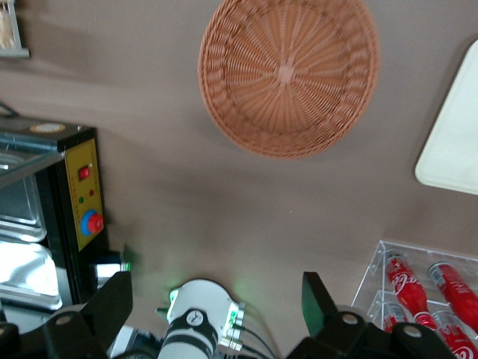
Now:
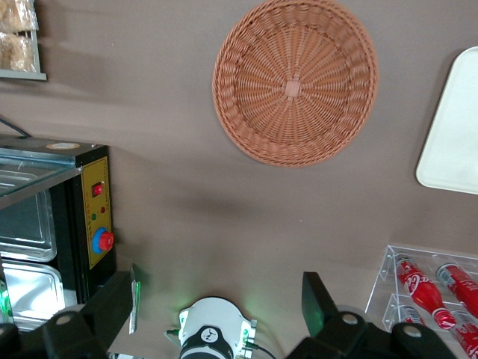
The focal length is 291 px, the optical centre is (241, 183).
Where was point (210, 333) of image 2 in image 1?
[195, 316]
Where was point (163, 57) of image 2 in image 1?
[148, 35]
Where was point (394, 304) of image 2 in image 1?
[379, 300]
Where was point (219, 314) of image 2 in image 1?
[207, 297]
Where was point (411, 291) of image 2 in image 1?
[396, 290]
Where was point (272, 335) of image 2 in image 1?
[260, 318]
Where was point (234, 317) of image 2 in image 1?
[221, 300]
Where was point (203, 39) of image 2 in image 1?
[191, 15]
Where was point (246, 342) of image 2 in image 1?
[233, 324]
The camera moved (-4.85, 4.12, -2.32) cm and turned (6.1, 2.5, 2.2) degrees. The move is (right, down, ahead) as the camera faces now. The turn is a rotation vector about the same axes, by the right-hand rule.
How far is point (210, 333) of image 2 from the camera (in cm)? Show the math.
Same point in image 1: (195, 316)
Lens distortion: small
Corrected for the turn = (195, 316) rotated by (-6.1, -2.5, -2.2) degrees = (185, 359)
Disparity in y = 359 - 333 = 26 px
Pixels from centre = 359 - 183 = 176 px
Depth = (focal length * move down - pixels from centre * move ahead) / disparity = (291 * 4.12 - 176 * (-2.32)) / 26 = (1198.92 - (-408.32)) / 26 = 1607.24 / 26 = 61.8 cm
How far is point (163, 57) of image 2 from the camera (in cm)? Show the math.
Same point in image 1: (148, 35)
Lens distortion: small
Corrected for the turn = (148, 35) rotated by (-6.1, -2.5, -2.2) degrees = (134, 74)
Disparity in x = 134 - 163 = -29 px
Pixels from centre = 134 - 241 = -107 px
Depth = (focal length * move right - pixels from centre * move ahead) / disparity = (291 * (-4.85) - (-107) * (-2.32)) / (-29) = (-1411.35 - 248.24) / (-29) = -1659.59 / (-29) = 57.2 cm
